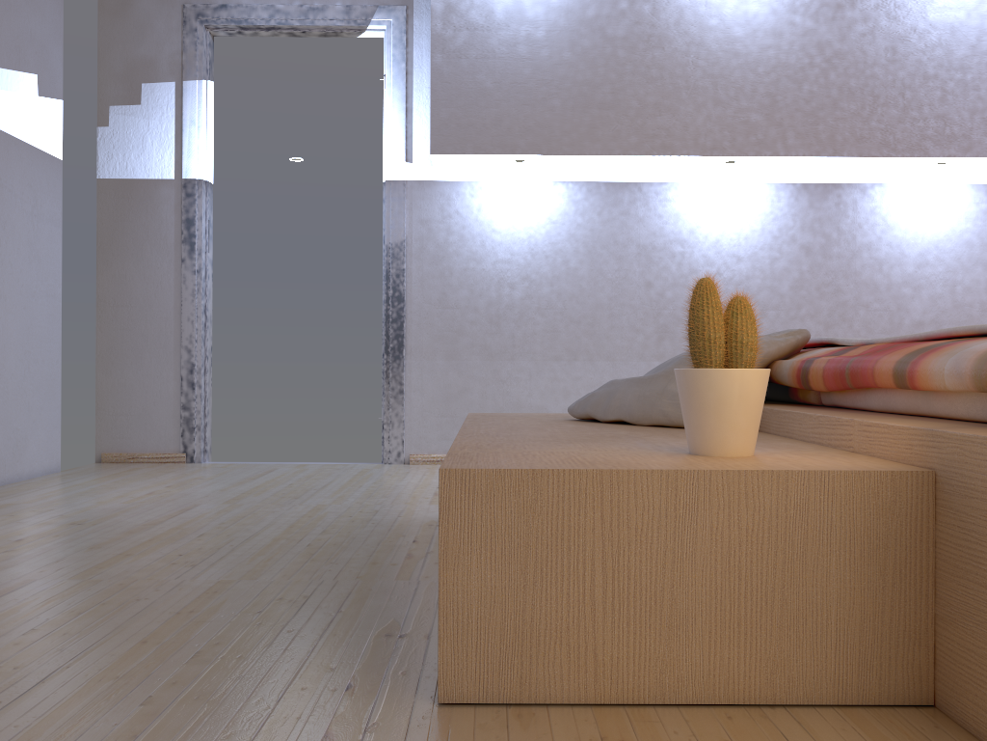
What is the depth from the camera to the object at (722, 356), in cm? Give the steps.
Opposite edges: (738, 293), (706, 455)
Actual size across the view ~ 25.6 cm
Size in the image = sqrt((738 - 706)**2 + (455 - 293)**2) = 165 px
Focal length ~ 850 px
Distance = focal length * actual size / size in the image = 850 * 25.6 / 165 = 131.9 cm
